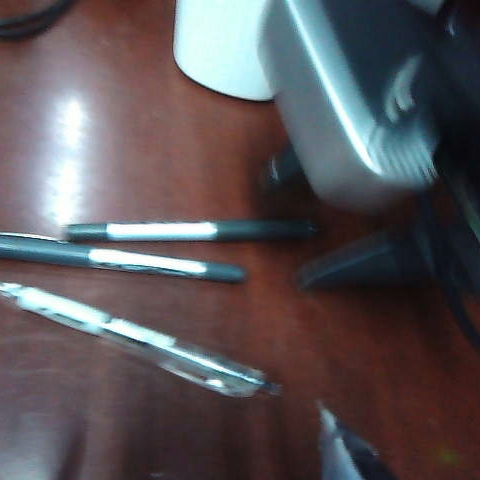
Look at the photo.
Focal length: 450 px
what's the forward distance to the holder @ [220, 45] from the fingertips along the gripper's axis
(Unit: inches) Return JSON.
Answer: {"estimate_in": 9.2}
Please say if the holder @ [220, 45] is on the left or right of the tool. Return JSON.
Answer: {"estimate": "right"}
